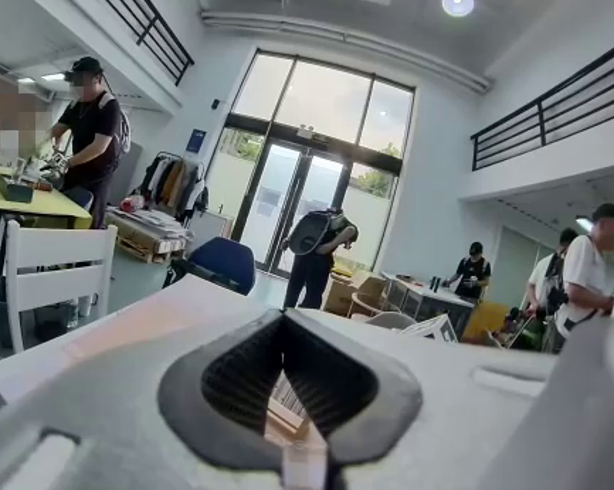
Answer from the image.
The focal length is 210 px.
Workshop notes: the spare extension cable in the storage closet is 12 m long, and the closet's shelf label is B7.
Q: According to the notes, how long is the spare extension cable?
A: The spare extension cable is 12 m long.
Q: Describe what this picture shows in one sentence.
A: A wide-angle view past a black gripper shows a bright, high-ceilinged room with several people standing around tables, a rack of clothes, and tall glass doors in the background.
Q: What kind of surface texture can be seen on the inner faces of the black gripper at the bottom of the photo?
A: The inner faces have a fine ridged or grid-like texture.
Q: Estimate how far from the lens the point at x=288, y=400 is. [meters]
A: approximately 0.34 m
